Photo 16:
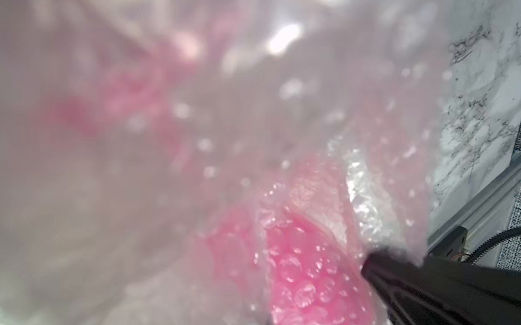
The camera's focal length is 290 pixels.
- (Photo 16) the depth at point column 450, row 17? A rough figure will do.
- About 24 cm
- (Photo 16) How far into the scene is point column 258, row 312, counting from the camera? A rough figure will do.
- About 9 cm
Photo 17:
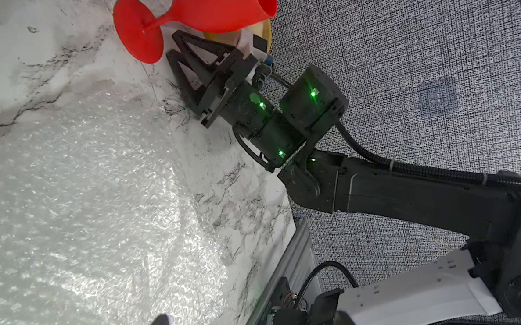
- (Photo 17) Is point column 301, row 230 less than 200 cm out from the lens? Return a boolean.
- True
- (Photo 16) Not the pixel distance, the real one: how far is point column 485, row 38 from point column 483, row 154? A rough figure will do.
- About 15 cm
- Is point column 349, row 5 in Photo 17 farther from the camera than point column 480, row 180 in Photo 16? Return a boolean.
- True
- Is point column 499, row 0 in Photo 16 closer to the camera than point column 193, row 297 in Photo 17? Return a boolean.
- True
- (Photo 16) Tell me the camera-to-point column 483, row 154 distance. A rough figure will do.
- About 38 cm
